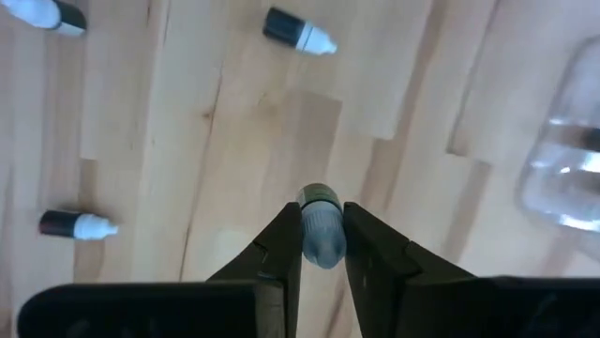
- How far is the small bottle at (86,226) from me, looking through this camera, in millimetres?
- I'd say 216 millimetres.
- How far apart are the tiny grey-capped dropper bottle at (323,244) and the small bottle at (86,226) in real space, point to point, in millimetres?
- About 202 millimetres, straight-line.
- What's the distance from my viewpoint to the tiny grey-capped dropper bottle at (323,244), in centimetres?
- Around 9.3 centimetres.
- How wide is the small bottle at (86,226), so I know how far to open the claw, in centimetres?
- It measures about 1.9 centimetres.
